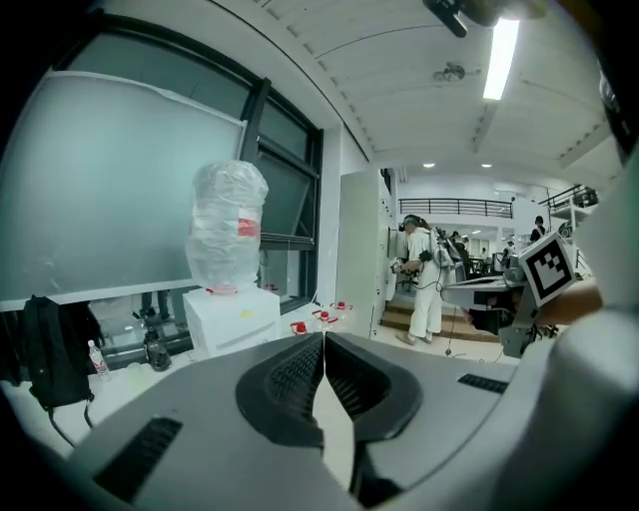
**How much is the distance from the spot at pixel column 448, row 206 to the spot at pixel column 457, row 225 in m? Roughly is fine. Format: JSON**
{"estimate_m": 0.9}

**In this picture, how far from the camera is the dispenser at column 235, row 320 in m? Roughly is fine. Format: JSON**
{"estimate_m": 0.4}

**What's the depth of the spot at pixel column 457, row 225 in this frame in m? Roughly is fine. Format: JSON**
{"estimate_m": 5.2}

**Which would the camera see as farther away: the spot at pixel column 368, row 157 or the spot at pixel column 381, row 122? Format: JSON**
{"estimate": "spot at pixel column 368, row 157"}

